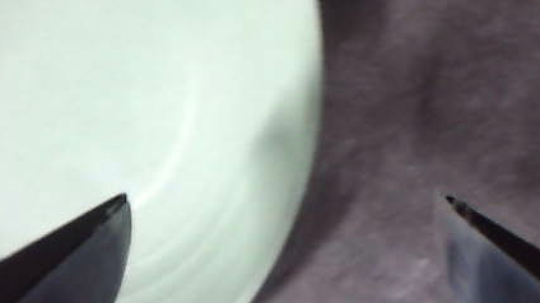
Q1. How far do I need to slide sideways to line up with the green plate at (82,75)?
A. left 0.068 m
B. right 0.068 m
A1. A

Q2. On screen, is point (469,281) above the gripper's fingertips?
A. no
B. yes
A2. A

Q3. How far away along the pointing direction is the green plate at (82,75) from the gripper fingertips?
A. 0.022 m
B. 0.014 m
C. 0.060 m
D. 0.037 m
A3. C

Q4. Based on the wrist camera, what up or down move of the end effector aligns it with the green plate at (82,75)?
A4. up 0.013 m

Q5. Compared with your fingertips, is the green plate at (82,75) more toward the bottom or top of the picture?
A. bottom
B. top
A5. B

